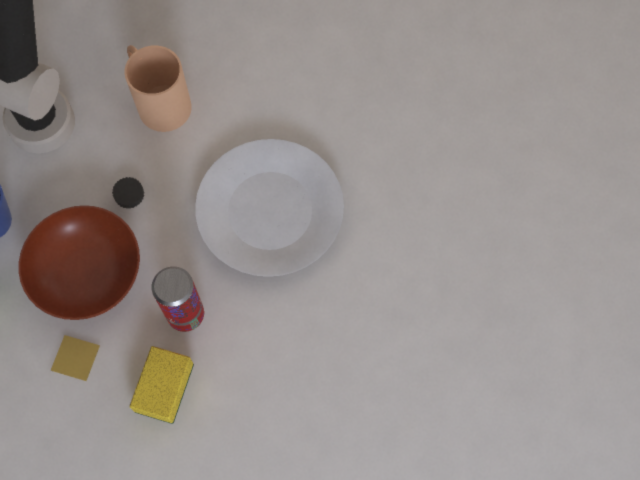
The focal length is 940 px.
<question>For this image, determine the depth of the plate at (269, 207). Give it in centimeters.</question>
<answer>about 137 centimeters</answer>
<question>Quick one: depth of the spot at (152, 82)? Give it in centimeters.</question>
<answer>about 142 centimeters</answer>
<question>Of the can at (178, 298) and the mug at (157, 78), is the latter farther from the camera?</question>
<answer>yes</answer>
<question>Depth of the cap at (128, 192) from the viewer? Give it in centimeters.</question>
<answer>about 137 centimeters</answer>
